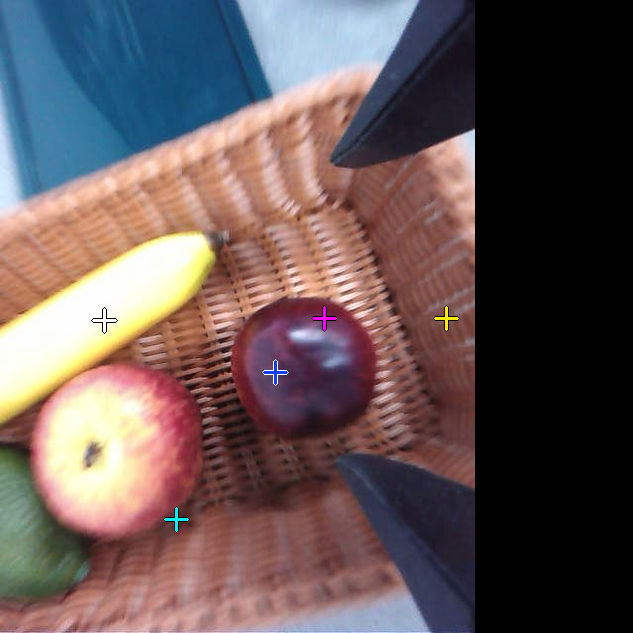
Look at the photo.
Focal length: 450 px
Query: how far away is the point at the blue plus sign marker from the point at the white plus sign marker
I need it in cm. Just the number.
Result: 8.6
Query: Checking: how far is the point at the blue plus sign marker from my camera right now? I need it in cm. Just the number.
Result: 17.0
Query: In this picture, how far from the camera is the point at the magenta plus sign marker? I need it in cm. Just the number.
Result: 17.0
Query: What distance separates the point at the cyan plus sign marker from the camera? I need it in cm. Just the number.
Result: 22.1
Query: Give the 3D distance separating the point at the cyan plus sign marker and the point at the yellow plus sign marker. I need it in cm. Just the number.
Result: 15.8
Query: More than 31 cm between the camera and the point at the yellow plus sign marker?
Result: no
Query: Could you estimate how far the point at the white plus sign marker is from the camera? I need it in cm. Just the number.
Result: 20.7
